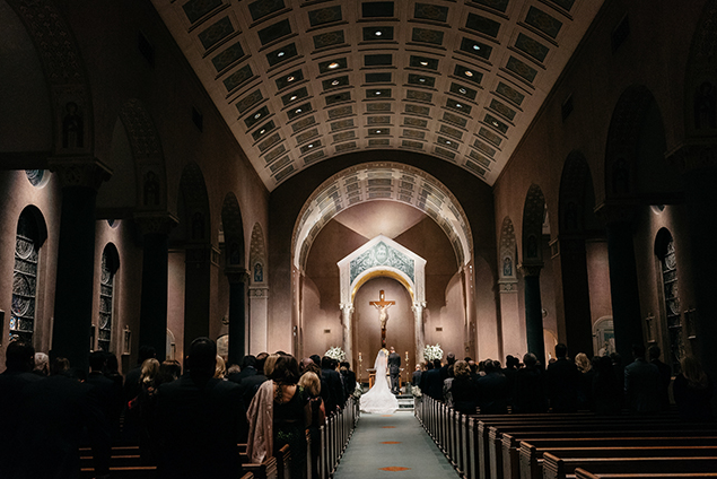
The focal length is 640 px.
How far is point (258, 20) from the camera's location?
1590 cm

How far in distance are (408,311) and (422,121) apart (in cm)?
1500

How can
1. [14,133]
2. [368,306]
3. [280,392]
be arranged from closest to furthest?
[280,392] → [14,133] → [368,306]

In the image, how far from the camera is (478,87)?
20.0 metres

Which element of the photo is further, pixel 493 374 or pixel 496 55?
pixel 496 55

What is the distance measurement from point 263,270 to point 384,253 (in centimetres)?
926

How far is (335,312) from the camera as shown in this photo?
1380 inches

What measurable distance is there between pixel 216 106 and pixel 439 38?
6629mm

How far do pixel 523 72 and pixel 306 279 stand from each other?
19.7 m

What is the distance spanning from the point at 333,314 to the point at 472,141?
47.5 ft

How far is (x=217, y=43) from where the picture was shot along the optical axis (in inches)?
623

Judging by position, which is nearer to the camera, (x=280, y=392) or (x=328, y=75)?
(x=280, y=392)

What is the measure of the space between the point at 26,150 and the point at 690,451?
11.0 meters

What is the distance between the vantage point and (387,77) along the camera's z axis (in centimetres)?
2105

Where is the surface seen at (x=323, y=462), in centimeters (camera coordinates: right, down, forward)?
(-47, 301, 868)

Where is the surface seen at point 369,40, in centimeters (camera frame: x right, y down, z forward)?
(33, -574, 1851)

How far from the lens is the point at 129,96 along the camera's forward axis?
39.7 ft

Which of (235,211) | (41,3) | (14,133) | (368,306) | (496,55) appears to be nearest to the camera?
(41,3)

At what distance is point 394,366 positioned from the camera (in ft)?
85.3

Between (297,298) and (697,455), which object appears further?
(297,298)

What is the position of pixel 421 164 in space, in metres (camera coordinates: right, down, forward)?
(2.69, -3.19, 27.31)

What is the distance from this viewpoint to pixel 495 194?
26.4 metres

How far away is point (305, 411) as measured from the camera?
21.1 feet
